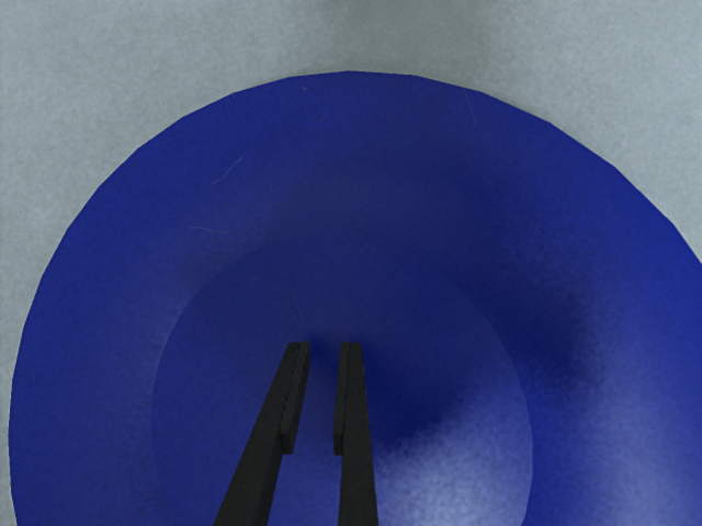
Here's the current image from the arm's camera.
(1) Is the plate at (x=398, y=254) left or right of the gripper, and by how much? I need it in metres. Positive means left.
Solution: -0.019
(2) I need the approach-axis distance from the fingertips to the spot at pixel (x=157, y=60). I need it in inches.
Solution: 2.4
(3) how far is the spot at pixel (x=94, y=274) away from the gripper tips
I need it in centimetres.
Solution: 7.3
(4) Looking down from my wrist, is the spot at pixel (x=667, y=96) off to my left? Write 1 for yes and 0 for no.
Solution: 0
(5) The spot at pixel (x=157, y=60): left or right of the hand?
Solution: left
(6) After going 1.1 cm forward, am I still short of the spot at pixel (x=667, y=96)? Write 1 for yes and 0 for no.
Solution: 1
